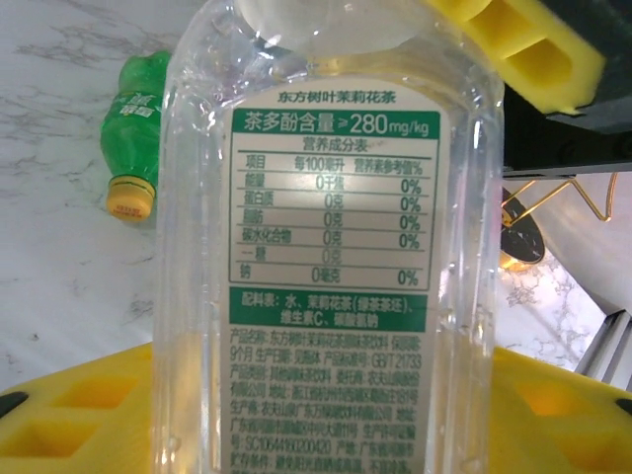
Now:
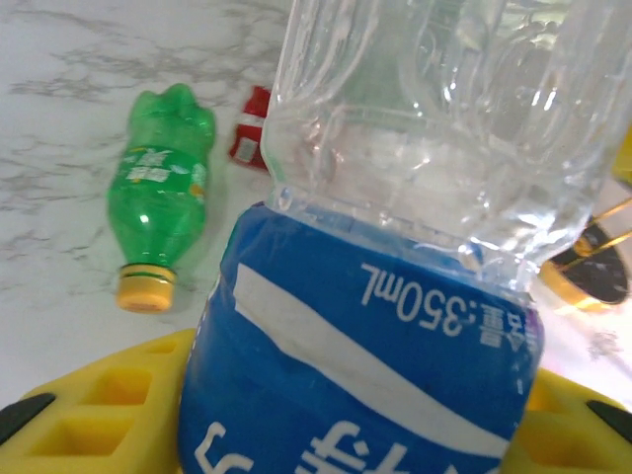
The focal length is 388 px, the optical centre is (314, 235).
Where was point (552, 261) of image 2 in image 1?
hidden
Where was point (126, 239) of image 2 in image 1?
[116, 159]
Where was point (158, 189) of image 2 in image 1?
[143, 122]
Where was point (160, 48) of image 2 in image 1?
[146, 33]
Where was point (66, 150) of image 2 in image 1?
[63, 101]
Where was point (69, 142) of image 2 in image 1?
[66, 95]
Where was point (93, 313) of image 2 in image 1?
[84, 221]
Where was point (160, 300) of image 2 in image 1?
[142, 205]
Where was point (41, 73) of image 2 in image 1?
[43, 40]
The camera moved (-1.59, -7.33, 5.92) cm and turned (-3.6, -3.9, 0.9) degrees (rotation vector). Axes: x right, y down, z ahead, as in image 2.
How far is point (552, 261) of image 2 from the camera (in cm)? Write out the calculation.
Match in image 1: hidden, so can't triangulate
Depth ≈ 41.7 cm
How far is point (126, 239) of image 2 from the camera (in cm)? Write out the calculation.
Match in image 1: (116, 159)
Lens distortion: small
Without the rotation = (116, 159) rotated by (3.6, 3.9, -0.9) degrees = (144, 139)
Shift in y = 139 − 239 = -100 px
Pixels from centre = 139 − 235 = -96 px
Depth = (focal length × move down − pixels from centre × move ahead) ÷ shift = (388 × (-7.33) − (-96) × 5.92) ÷ (-100) = (-2844.04 − (-568.32)) ÷ (-100) = -2275.72 ÷ (-100) = 22.8 cm
